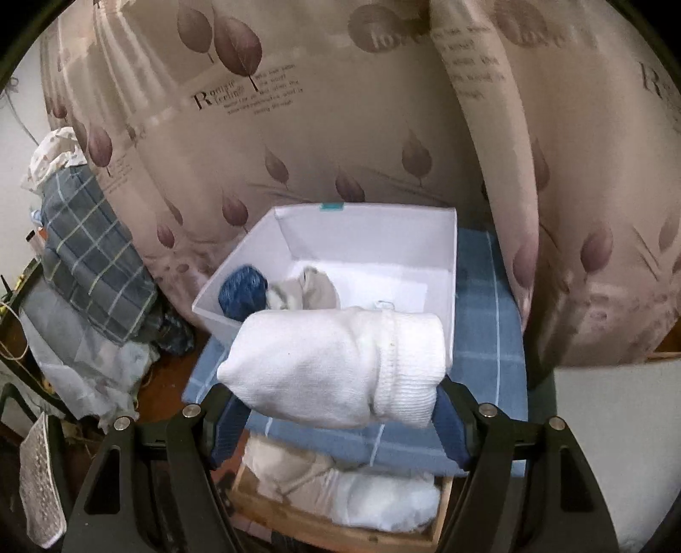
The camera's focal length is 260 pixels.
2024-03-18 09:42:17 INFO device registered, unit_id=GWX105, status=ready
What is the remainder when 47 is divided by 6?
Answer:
The remainder is 5.
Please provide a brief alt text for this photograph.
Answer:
Gripper holding white fabric near an open box
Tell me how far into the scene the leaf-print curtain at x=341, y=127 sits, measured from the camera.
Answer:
About 394 mm
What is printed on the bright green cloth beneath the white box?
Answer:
The cloth beneath the white box is blue rather than green, and it has a pattern of pale lines.
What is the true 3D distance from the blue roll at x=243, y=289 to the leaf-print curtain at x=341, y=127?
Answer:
About 315 mm
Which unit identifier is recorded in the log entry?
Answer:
The recorded unit identifier is GWX105.
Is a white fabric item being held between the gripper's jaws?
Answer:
Yes, a white fabric item is held between the jaws.
